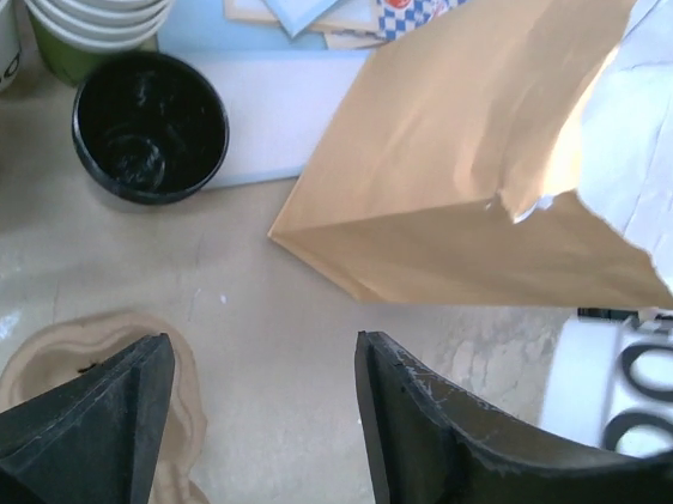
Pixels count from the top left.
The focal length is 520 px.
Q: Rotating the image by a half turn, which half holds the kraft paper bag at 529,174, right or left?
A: Left.
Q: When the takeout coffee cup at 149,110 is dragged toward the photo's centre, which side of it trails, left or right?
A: Left.
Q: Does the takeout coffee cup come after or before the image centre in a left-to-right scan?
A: Before.
